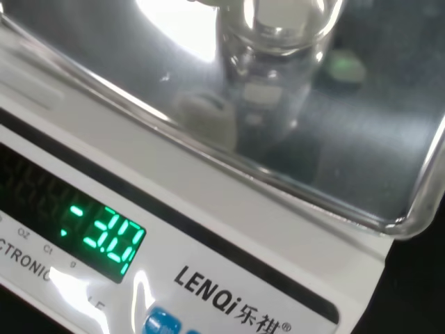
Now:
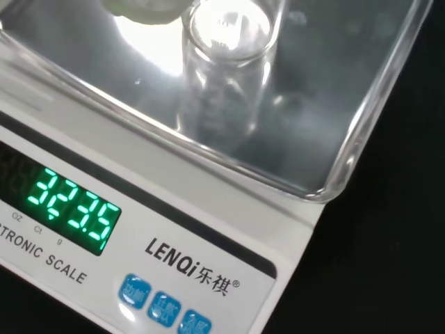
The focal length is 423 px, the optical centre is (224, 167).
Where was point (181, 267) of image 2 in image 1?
[218, 303]
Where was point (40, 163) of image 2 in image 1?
[49, 172]
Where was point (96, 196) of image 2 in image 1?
[116, 212]
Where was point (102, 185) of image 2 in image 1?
[122, 199]
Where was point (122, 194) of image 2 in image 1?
[145, 211]
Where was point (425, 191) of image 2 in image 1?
out of view
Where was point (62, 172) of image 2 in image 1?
[76, 183]
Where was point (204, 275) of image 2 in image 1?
[246, 314]
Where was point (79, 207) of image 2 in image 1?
[96, 223]
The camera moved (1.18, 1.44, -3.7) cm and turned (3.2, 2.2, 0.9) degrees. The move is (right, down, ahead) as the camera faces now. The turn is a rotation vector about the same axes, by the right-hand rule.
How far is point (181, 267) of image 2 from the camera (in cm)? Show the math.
In image 1: (218, 303)
Lens distortion: small
Without the rotation = (218, 303) rotated by (-3.2, -2.2, -0.9) degrees = (204, 330)
Shift in y = 330 - 267 = 63 px
Pixels from centre = 330 - 167 = 163 px
Depth = (focal length × move down - pixels from centre × move ahead) / shift = (423 × 1.44 - 163 × (-3.7)) / 63 = (609.12 - (-603.1)) / 63 = 1212.22 / 63 = 19.2 cm
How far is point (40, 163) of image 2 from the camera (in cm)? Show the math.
In image 1: (49, 172)
Lens distortion: small
Without the rotation = (49, 172) rotated by (-3.2, -2.2, -0.9) degrees = (29, 199)
Shift in y = 199 - 163 = 36 px
Pixels from centre = 199 - 167 = 32 px
Depth = (focal length × move down - pixels from centre × move ahead) / shift = (423 × 1.44 - 32 × (-3.7)) / 36 = (609.12 - (-118.4)) / 36 = 727.52 / 36 = 20.2 cm
